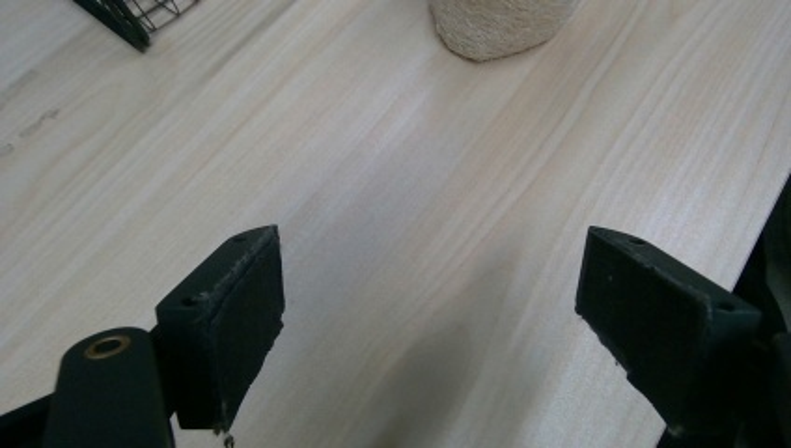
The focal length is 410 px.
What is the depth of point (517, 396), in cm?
13.2
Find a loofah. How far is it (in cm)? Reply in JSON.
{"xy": [487, 28], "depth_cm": 15.8}
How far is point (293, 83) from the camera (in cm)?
17.6
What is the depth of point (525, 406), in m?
0.131
